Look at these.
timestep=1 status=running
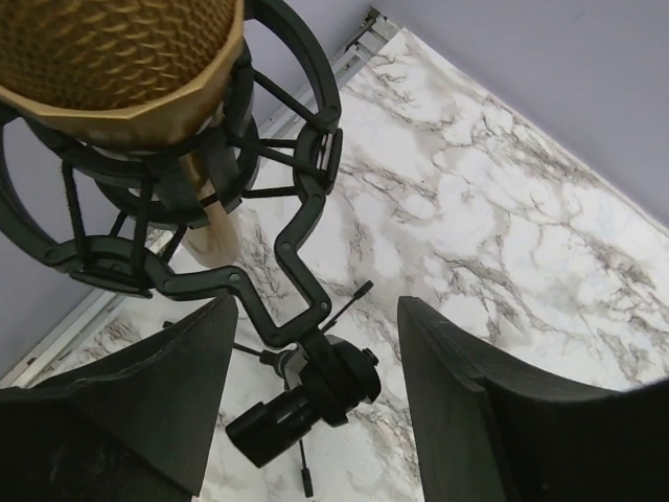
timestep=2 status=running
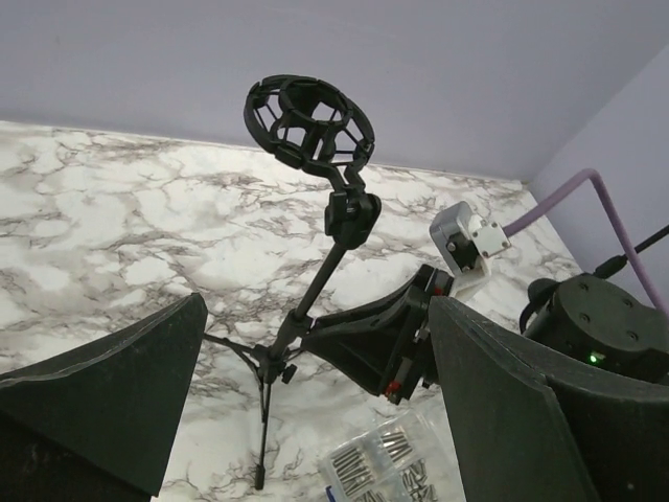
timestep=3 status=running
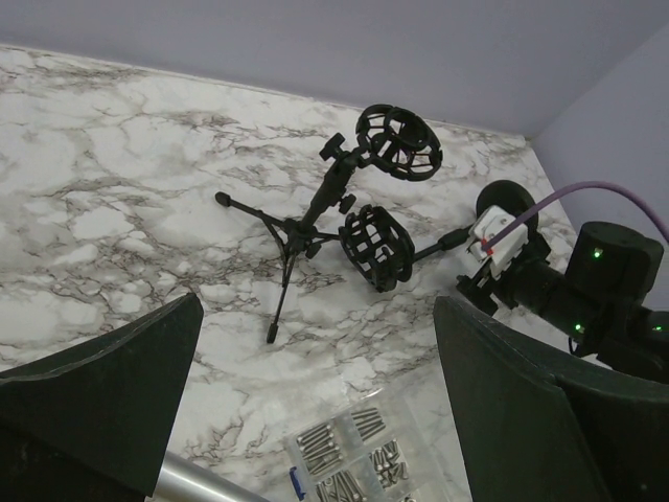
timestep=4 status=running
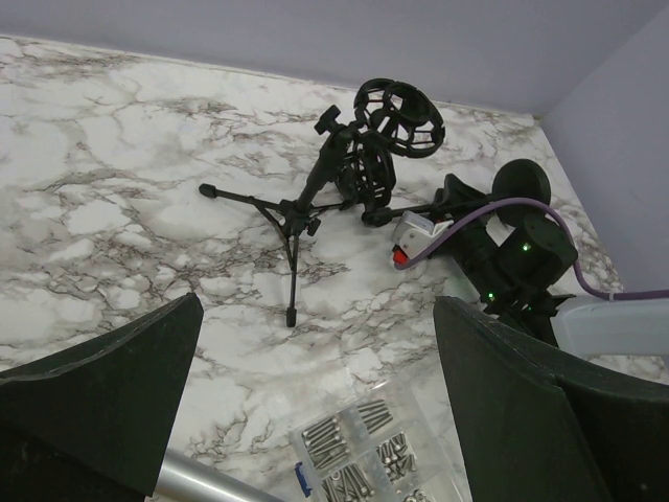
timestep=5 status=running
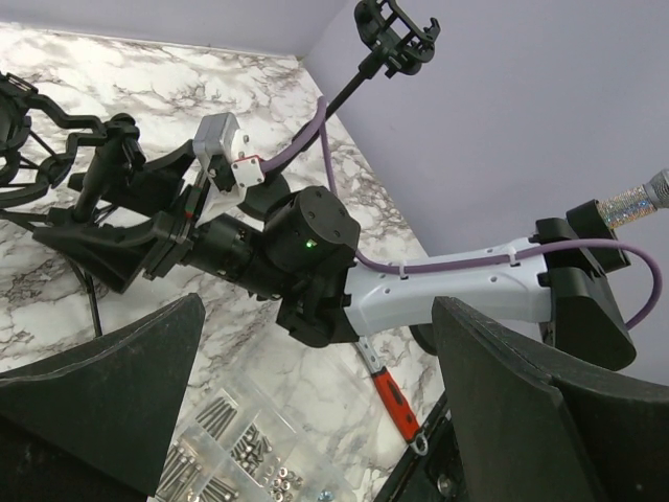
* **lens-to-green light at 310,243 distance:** 32.2 centimeters.
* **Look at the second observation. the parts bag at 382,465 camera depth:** 46.3 centimeters.
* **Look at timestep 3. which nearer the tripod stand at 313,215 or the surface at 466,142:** The tripod stand at 313,215.
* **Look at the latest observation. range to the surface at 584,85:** 66.9 centimeters.
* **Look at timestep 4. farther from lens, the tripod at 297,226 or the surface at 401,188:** The surface at 401,188.
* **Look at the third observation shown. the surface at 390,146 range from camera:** 41.0 centimeters.
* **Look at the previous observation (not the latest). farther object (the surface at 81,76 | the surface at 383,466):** The surface at 81,76.
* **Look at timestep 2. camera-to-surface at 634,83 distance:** 81.3 centimeters.
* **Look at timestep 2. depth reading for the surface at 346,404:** 49.8 centimeters.
